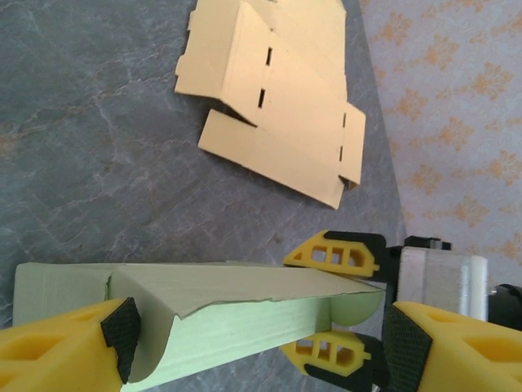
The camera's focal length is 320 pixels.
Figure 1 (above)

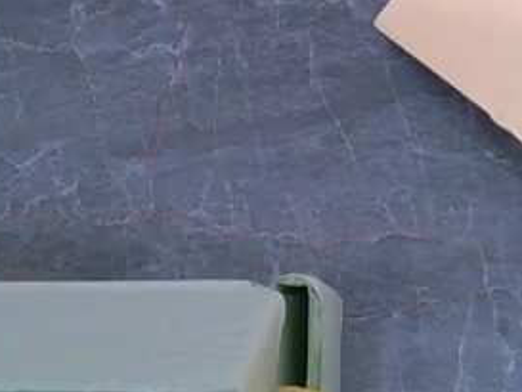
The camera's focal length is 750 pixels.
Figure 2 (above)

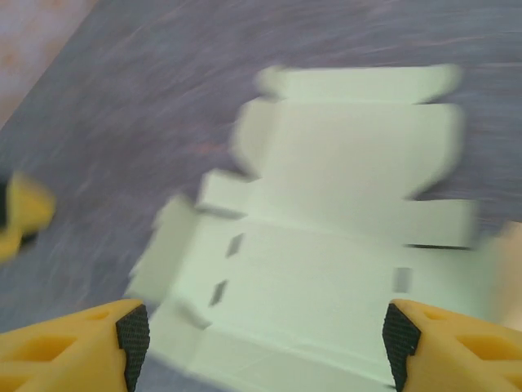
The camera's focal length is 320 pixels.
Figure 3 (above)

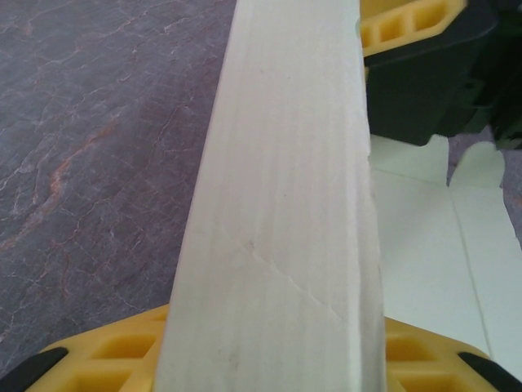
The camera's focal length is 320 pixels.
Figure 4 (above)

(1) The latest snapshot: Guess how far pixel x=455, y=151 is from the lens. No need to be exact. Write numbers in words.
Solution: Three hundred eight millimetres.
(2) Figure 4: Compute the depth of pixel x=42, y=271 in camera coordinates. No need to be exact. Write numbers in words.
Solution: Two hundred eight millimetres.
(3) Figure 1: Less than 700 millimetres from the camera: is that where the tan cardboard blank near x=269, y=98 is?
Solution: Yes.
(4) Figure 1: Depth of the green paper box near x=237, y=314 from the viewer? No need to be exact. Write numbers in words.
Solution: One hundred thirty-nine millimetres.
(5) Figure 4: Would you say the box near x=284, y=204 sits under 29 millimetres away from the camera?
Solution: No.
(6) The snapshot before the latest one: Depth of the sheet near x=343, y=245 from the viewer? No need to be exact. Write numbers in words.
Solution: Two hundred seventy-two millimetres.
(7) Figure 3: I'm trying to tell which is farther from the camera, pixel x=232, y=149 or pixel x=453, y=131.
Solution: Pixel x=232, y=149.
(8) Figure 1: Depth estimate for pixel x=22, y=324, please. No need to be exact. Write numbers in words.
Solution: One hundred sixty-three millimetres.
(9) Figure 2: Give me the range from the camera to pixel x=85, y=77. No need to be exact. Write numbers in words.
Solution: Two hundred sixteen millimetres.
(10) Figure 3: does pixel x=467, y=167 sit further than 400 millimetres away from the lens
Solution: No.
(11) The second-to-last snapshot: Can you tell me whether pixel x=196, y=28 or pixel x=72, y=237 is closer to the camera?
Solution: Pixel x=72, y=237.
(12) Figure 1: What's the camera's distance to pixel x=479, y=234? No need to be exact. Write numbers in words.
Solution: Five hundred forty-eight millimetres.
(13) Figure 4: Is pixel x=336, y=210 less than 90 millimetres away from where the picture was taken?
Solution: Yes.
